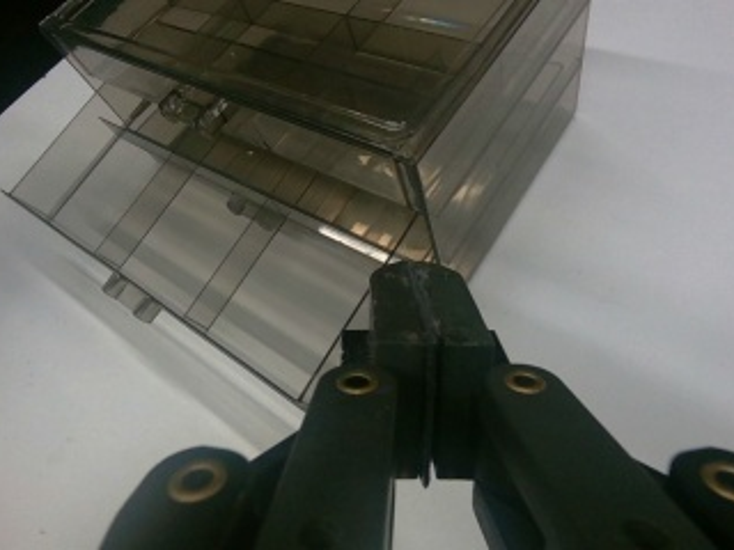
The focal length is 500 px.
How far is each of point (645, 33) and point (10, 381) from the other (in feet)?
1.351

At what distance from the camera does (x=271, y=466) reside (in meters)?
0.065

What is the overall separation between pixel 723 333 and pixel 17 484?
0.330m

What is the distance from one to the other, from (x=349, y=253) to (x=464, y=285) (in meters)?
0.169

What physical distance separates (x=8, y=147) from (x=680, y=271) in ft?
1.527

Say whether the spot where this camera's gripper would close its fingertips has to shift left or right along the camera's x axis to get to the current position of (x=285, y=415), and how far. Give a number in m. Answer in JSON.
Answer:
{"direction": "left", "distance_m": 0.046}

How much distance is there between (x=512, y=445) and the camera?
0.062 m

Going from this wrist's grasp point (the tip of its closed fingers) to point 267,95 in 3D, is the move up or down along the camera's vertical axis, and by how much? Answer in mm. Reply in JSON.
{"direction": "up", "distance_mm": 70}

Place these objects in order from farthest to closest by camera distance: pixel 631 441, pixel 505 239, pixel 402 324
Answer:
pixel 505 239
pixel 631 441
pixel 402 324

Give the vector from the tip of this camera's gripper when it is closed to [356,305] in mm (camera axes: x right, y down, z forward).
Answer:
(-14, 9, 129)

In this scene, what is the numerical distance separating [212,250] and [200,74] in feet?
0.386

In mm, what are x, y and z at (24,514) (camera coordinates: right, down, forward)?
(-164, 115, 237)

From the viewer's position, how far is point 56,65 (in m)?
0.432

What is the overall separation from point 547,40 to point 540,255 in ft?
0.307

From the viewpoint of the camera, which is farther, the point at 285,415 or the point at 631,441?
the point at 285,415

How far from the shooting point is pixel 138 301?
0.221 metres

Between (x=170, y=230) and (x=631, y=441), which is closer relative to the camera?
(x=631, y=441)

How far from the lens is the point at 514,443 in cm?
6.1

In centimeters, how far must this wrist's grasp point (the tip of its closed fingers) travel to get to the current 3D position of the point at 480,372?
3.7

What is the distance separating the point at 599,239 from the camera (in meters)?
0.231

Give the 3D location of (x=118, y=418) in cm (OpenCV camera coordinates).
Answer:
(-12.5, 7.2, 25.0)

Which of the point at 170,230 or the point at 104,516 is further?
the point at 170,230

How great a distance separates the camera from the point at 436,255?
7.45 inches

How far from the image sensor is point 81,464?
0.797 feet

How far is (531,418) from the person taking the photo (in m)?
0.064

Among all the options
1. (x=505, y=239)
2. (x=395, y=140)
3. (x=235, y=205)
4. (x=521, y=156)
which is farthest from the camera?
(x=235, y=205)

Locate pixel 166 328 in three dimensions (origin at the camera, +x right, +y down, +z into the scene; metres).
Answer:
(-0.109, 0.029, 0.270)
